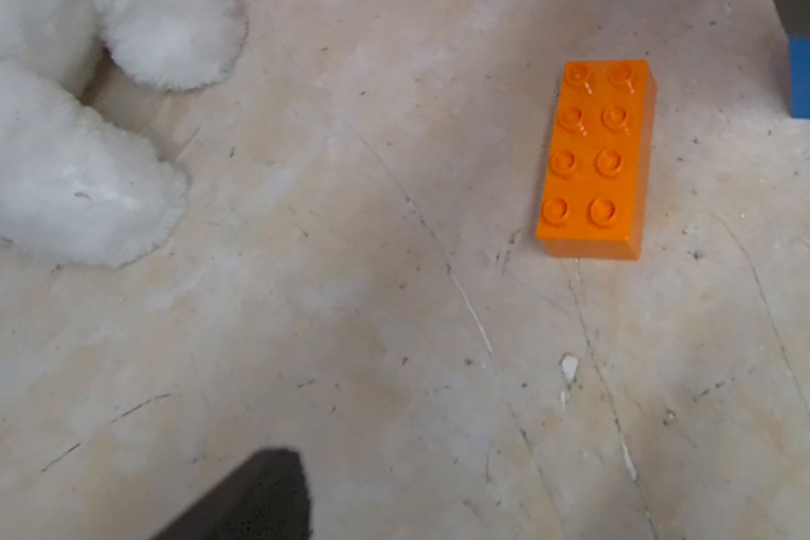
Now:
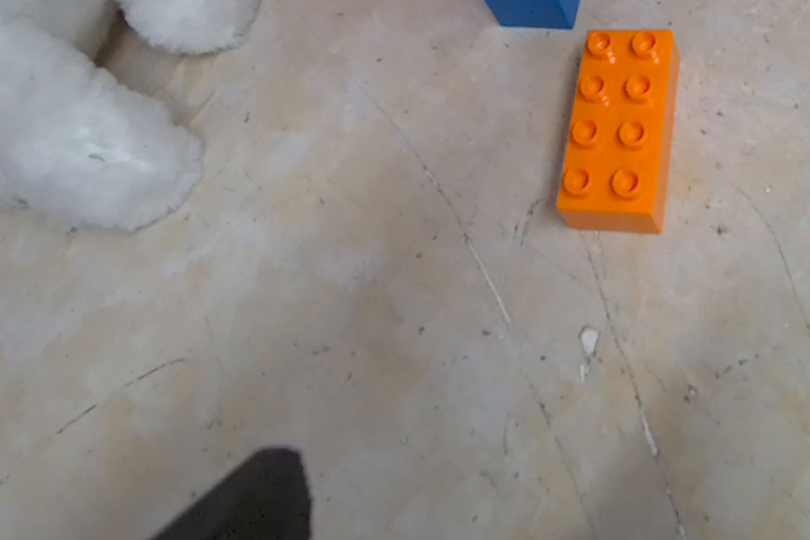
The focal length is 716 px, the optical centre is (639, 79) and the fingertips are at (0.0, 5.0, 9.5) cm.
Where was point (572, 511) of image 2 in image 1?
[553, 537]
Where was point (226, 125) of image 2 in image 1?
[211, 160]
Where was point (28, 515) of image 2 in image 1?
out of view
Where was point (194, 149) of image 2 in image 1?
[179, 185]
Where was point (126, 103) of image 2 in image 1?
[112, 140]
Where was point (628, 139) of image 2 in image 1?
[606, 168]
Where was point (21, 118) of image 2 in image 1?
[8, 157]
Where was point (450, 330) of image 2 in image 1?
[433, 360]
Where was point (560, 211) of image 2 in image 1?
[540, 239]
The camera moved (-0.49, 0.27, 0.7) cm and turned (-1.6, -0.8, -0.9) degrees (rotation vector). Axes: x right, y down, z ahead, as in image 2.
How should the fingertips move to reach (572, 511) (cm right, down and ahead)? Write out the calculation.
Same point in image 1: (553, 537)
Lens distortion: small
With the camera's turn undone = (553, 537) rotated by (1.6, 0.8, 0.9) degrees = (558, 507)
Shift in x = 558 − 572 = -14 px
Pixels from centre = 558 − 639 = -81 px
Depth = (focal length × move right − pixels from centre × move ahead) ÷ shift = (716 × (-0.49) − (-81) × 0.7) ÷ (-14) = (-350.84 − (-56.7)) ÷ (-14) = -294.14 ÷ (-14) = 21.0 cm
Right of the camera ≈ -2.0 cm
Down from the camera ≈ 11.9 cm
Offset = (right, down, depth) − fingertips = (-2.0, 11.9, 21.0) − (0.0, 5.0, 9.5) = (-2.0, 6.9, 11.5) cm
Between the fingers? no
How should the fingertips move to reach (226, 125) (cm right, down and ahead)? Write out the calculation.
Same point in image 1: (211, 160)
Lens distortion: small
With the camera's turn undone = (211, 160) rotated by (1.6, 0.8, 0.9) degrees = (225, 133)
Shift in y = 133 − 125 = 8 px, too small to triangulate
Depth ≈ 29.3 cm
Right of the camera = (x − centre x) × depth ÷ focal length = (226 − 639) × 29.3 ÷ 716 = -16.9 cm
Down from the camera = (y − centre y) × depth ÷ focal length = (125 − 79) × 29.3 ÷ 716 = 1.9 cm
Offset = (right, down, depth) − fingertips = (-16.9, 1.9, 29.3) − (0.0, 5.0, 9.5) = (-16.9, -3.1, 19.8) cm
Between the fingers? no
